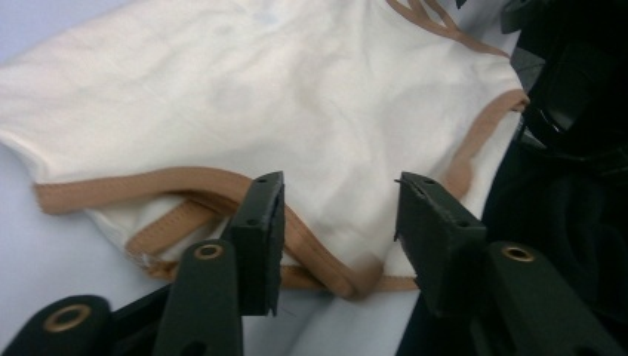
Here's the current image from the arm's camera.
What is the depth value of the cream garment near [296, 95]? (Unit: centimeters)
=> 18.5 cm or so.
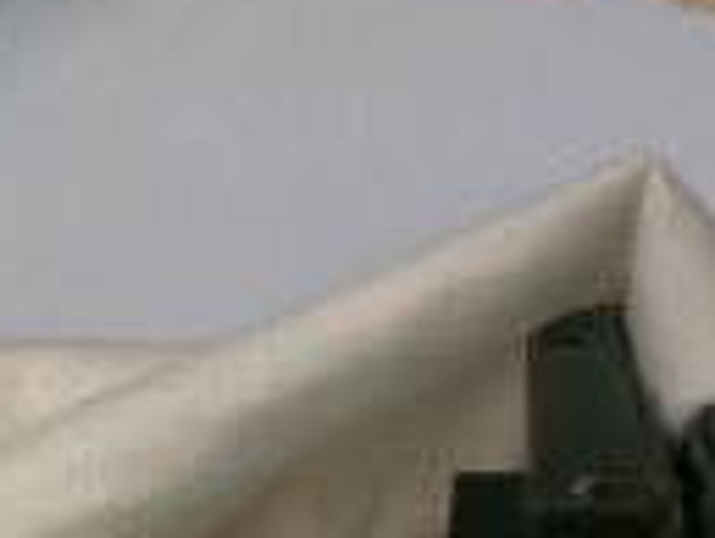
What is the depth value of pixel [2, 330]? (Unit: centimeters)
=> 30.9 cm or so.
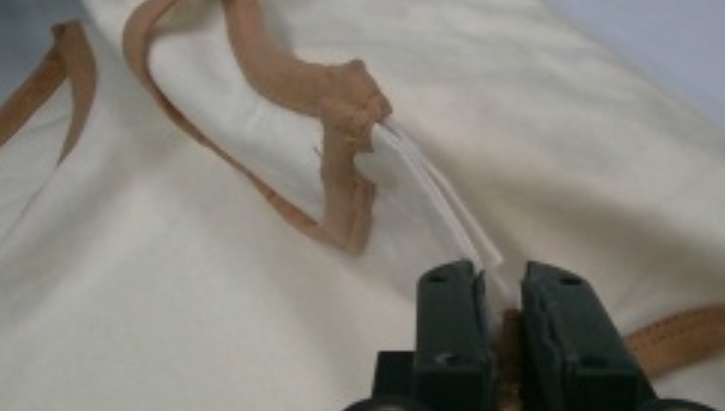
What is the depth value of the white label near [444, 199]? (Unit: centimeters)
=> 13.2 cm or so.
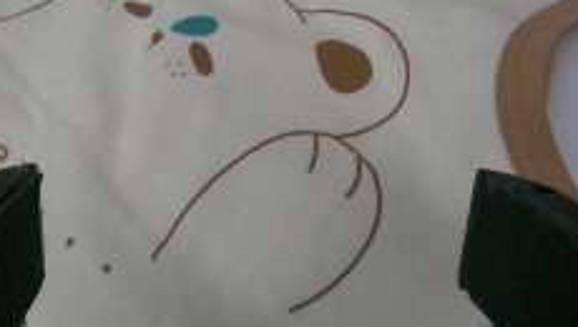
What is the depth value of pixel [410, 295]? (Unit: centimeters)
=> 15.5 cm or so.
